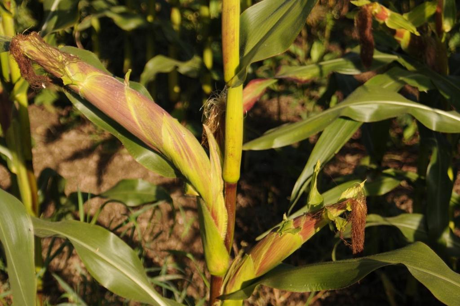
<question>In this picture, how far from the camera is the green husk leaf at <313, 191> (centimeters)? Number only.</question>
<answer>75.9</answer>
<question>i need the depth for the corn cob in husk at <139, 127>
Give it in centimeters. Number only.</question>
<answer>75.4</answer>
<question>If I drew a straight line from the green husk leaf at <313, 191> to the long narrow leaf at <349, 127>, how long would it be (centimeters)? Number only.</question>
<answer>23.3</answer>
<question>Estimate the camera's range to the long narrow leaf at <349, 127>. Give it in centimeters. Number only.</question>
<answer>97.1</answer>
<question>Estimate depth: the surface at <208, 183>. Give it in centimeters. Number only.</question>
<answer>76.5</answer>
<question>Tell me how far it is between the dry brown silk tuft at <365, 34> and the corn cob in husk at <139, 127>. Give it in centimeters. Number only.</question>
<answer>33.3</answer>
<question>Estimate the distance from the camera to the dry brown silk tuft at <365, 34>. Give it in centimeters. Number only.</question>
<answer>94.5</answer>
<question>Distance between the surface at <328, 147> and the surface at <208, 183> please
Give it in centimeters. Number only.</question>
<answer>24.3</answer>
